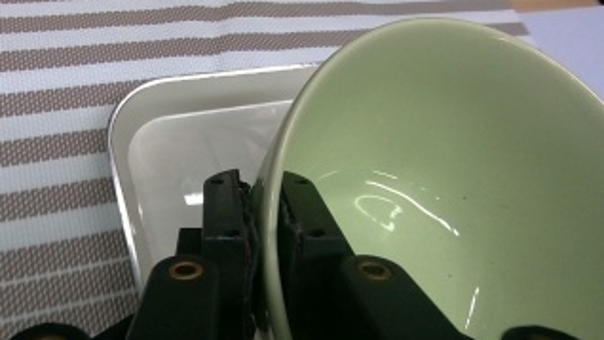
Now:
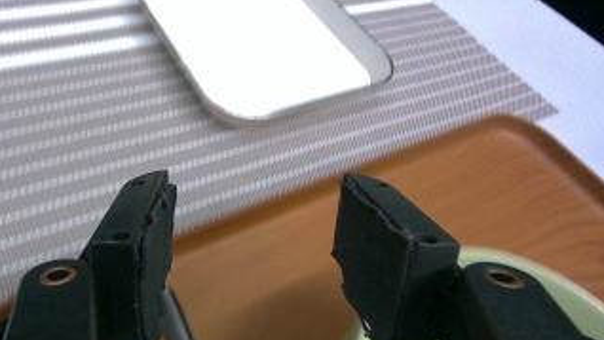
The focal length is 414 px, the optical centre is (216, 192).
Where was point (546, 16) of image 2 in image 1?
out of view
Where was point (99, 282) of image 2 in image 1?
on the gripper
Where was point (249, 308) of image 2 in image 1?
out of view
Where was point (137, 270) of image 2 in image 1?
on the gripper
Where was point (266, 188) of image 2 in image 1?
out of view
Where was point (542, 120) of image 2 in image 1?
out of view
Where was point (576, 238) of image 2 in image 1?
out of view
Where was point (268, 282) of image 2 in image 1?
out of view
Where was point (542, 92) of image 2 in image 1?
out of view
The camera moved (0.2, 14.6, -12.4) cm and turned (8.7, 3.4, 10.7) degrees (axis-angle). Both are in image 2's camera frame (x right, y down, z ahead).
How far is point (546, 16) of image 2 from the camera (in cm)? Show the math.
Match in image 1: out of view, so can't triangulate
Depth ≈ 42.5 cm
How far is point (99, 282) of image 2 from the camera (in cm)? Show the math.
Match in image 1: it moves with the camera, so can't triangulate
Depth ≈ 7.4 cm
